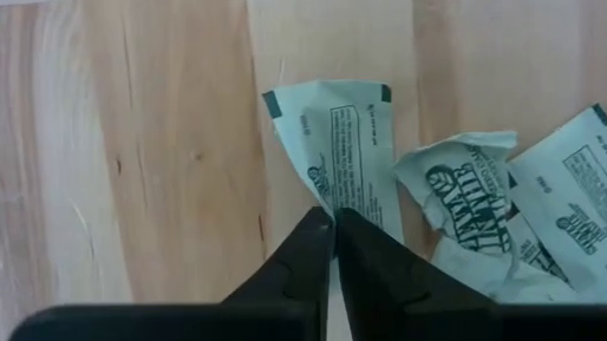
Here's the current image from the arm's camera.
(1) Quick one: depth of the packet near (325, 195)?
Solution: It's 10.6 centimetres away.
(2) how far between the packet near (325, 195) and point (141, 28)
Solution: It comes to 6.6 centimetres.
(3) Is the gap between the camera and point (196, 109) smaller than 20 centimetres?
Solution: yes
